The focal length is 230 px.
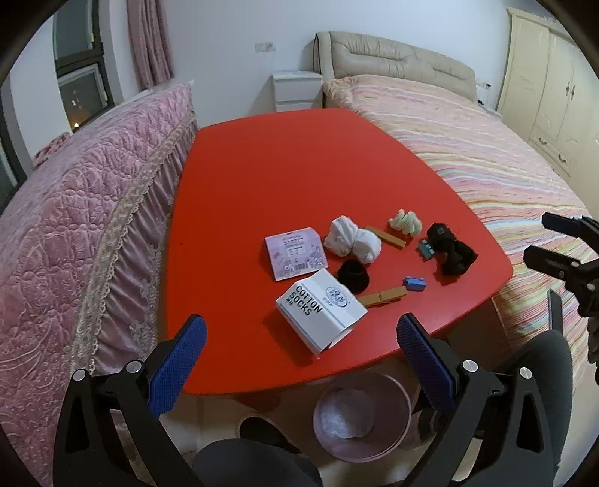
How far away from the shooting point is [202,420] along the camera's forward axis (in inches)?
19.41

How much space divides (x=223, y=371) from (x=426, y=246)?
0.289m

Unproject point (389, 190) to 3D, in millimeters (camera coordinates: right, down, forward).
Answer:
(154, -113, 377)

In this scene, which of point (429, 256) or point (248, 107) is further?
point (248, 107)

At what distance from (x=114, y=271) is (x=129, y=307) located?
66 mm

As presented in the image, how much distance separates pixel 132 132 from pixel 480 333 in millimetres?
851

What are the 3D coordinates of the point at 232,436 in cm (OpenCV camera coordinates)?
(-19.5, 51.0, 47.3)

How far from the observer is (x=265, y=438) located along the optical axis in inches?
17.35

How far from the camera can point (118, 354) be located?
233 mm

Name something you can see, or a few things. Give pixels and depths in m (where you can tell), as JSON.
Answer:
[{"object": "small blue wrapper", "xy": [414, 282], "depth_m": 0.250}, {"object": "teal wrapper", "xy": [426, 248], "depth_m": 0.280}, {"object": "striped bed", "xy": [486, 157], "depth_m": 0.655}, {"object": "pink bin", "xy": [361, 417], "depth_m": 0.497}, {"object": "black sock roll", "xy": [354, 275], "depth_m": 0.248}, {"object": "pink quilted sofa", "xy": [75, 224]}]

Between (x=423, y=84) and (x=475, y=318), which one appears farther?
(x=423, y=84)

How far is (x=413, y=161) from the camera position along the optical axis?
451 millimetres

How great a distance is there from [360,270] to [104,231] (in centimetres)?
35.9

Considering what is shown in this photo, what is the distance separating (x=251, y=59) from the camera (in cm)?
134.1

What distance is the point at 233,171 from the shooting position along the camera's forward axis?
418 millimetres

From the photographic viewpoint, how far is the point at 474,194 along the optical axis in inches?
18.56

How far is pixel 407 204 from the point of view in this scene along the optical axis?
0.353 meters
